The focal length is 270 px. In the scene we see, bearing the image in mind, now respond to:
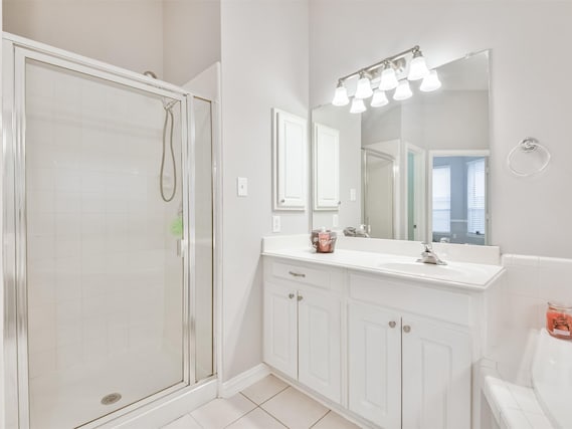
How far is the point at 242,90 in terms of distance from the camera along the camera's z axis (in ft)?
5.84

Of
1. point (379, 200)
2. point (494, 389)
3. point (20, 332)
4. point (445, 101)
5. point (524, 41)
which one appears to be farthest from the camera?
point (379, 200)

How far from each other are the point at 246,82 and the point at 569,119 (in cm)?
168

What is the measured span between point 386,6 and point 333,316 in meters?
2.01

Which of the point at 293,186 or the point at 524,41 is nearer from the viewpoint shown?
the point at 524,41

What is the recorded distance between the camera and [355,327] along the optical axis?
1.39m

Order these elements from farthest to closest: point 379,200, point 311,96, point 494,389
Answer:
point 311,96, point 379,200, point 494,389

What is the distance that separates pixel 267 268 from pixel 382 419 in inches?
39.3

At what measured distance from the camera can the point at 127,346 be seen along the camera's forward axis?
75.0 inches

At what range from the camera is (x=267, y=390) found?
5.66ft

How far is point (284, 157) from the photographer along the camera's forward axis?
202cm

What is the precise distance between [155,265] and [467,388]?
1.90m

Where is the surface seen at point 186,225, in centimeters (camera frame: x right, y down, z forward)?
(-62, 7, 166)

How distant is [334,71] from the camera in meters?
2.13

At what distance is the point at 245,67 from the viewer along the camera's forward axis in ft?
5.90

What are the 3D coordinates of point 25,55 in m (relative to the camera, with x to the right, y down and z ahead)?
(-1.10, -0.67, 1.10)

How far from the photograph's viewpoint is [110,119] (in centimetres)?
177

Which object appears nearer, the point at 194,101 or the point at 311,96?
the point at 194,101

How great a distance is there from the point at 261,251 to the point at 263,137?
80 cm

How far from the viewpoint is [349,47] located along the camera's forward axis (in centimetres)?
204

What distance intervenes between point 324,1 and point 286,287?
2225 mm

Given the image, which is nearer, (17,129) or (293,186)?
(17,129)

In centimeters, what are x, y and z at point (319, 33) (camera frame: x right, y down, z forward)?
(26, -146, 222)
